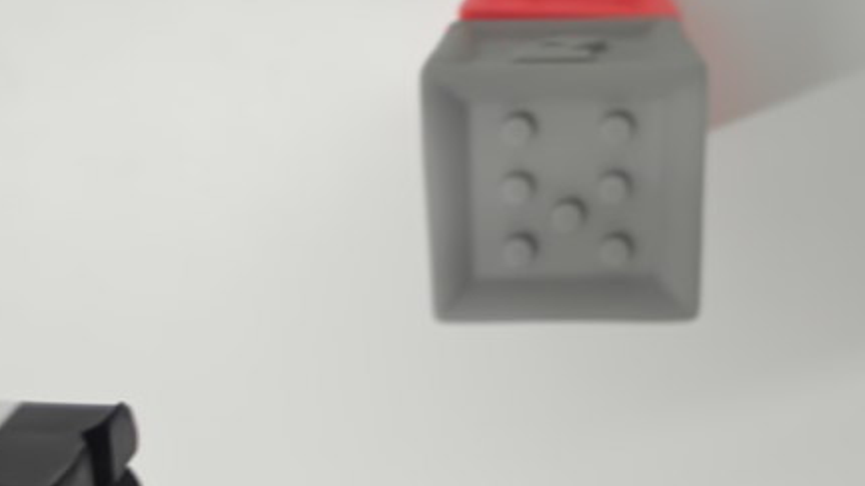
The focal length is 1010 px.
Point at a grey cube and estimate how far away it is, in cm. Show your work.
Position in the image: (566, 127)
Opposite edges: (426, 168), (702, 168)
Size in pixels = 702 - 426 = 276 px
True size ≈ 5.5 cm
Distance = focal length × true size / size in pixels = 1010 × 5.5 / 276 = 20.1 cm
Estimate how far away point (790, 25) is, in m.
0.297
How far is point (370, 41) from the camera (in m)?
0.300
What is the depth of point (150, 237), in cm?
31.9
